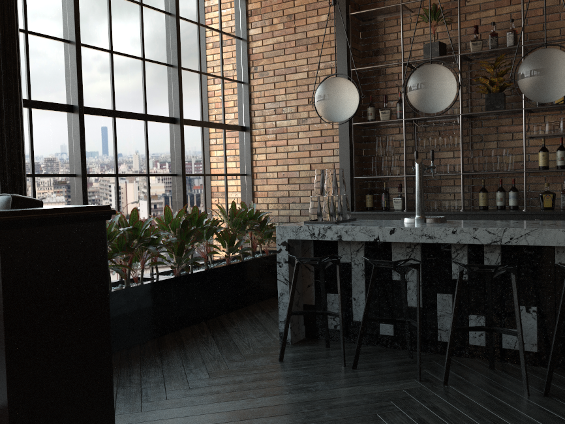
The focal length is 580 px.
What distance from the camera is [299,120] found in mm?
6413

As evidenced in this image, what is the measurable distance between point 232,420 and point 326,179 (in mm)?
2091

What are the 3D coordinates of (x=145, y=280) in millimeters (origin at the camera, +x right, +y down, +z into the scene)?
(-1161, 582, 4885)

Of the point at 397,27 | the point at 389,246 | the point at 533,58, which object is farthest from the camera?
the point at 397,27

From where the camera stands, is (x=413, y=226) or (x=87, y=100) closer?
(x=413, y=226)

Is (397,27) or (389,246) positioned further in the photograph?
(397,27)

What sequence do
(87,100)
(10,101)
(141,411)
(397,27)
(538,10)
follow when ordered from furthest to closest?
1. (397,27)
2. (538,10)
3. (87,100)
4. (141,411)
5. (10,101)

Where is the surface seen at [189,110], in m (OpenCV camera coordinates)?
(-0.95, -1.04, 5.92)

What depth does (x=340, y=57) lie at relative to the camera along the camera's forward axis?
6109 millimetres

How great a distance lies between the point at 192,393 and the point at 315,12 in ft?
14.4

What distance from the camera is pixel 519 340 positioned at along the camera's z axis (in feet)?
10.8

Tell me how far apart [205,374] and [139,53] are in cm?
308

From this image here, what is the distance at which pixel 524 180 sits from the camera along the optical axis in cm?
530

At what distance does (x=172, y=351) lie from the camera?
4.29 m

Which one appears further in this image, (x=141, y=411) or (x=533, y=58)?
(x=533, y=58)

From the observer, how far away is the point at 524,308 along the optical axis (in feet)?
12.1

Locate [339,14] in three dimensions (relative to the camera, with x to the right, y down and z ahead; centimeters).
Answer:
(60, -208, 608)

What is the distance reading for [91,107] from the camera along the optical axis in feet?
15.8

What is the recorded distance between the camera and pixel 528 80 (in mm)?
3609

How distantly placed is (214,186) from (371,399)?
3.55 meters

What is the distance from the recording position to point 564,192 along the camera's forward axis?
5.25 meters

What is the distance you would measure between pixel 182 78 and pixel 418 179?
2.83 m

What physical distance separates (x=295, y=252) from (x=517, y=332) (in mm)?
1704
